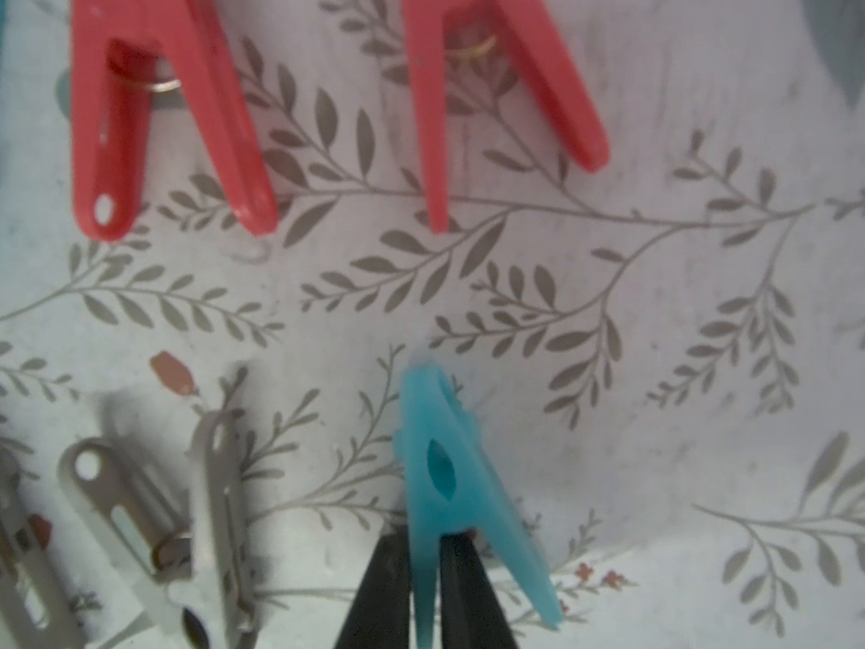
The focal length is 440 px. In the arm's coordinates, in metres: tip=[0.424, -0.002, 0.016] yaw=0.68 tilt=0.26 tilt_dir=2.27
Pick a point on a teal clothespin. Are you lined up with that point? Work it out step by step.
Teal clothespin: at (441, 473)
Spot straight below the gripper: (426, 564)
Gap right in the image: about 0.002 m
Gap up in the image: about 0.024 m
Image right, in the arm's axes = (cos(yaw), sin(yaw)) = (cos(0.68), sin(0.68)) = (0.778, 0.629)
Image up, in the arm's axes = (-sin(yaw), cos(yaw)) = (-0.629, 0.778)
Move = gap right * image right + gap up * image up = 0.002 * (0.778, 0.629) + 0.024 * (-0.629, 0.778) = (-0.014, 0.020) m
Target = tip + move = (0.424, -0.002) + (-0.014, 0.020) = (0.410, 0.018) m
Distance to move = sqrt((-0.014)^2 + 0.020^2) = 0.024 m
Lined up (within 0.02 m)? 0.024 >= 0.02, so no
